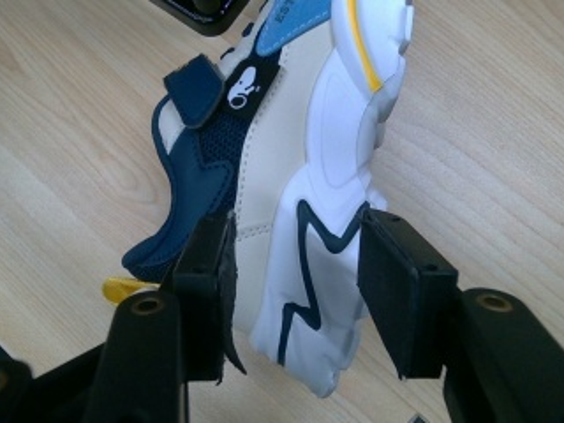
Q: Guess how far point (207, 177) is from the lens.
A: Approx. 138 millimeters
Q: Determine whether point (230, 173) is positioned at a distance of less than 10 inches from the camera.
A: Yes
